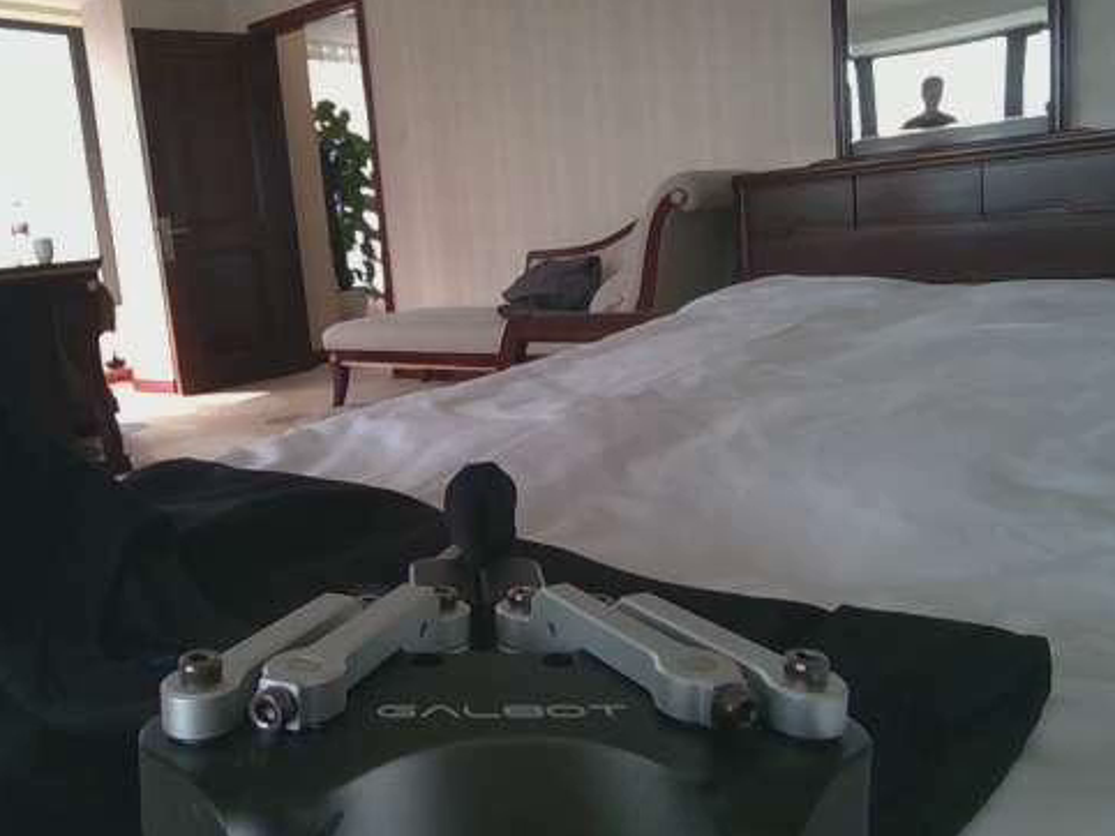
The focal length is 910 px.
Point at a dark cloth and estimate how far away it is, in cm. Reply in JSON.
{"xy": [566, 280], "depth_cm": 363.8}
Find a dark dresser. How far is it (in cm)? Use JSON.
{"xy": [12, 331], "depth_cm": 324.8}
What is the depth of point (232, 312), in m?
5.281
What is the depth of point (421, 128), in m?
4.668
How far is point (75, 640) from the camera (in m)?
0.392
